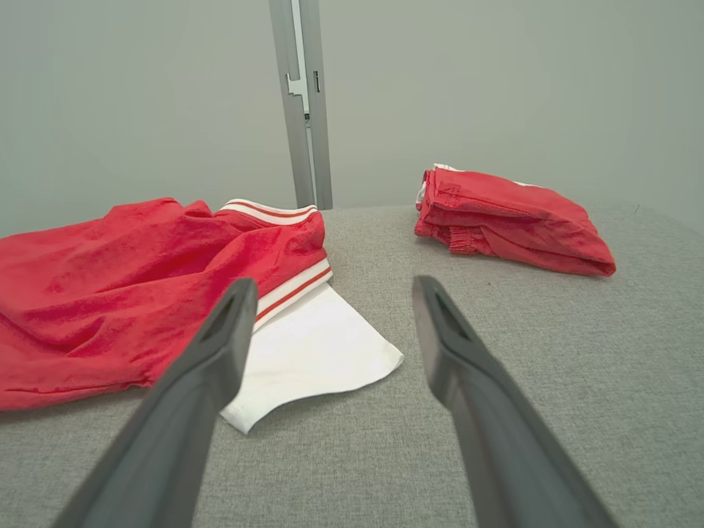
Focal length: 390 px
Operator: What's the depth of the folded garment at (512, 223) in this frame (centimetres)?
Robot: Approx. 34.5 centimetres.
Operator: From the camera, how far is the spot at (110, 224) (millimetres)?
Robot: Approx. 394 millimetres.
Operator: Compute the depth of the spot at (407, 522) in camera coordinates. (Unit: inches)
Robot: Approx. 7.4 inches.
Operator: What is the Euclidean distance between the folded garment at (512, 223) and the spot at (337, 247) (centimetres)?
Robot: Approx. 16.0 centimetres.
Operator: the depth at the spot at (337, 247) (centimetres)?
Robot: Approx. 39.9 centimetres.
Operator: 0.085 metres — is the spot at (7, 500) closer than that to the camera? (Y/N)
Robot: N.
